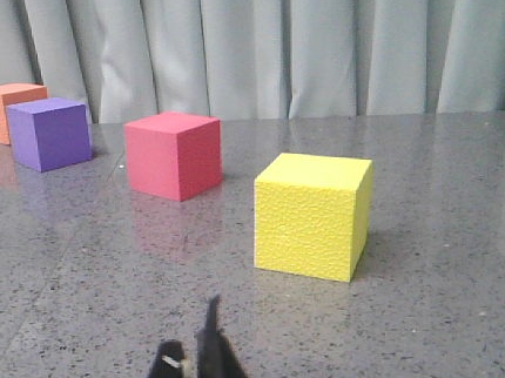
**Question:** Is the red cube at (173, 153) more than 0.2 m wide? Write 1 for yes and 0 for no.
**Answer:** 0

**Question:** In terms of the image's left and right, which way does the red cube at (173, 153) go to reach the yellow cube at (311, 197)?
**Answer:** right

